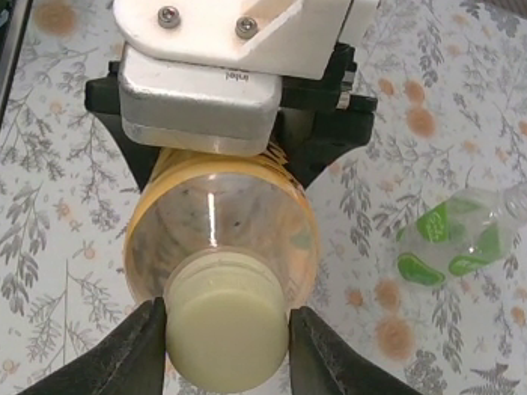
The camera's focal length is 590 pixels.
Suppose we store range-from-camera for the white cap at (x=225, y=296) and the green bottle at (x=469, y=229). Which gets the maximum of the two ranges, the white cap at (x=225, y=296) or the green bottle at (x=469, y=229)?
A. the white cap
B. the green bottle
B.
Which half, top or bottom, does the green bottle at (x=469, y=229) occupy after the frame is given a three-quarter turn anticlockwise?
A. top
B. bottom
B.
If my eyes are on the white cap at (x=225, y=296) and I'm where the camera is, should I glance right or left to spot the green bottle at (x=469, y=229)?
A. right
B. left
A.
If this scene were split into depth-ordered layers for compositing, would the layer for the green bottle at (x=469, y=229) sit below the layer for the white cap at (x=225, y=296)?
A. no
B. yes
B.
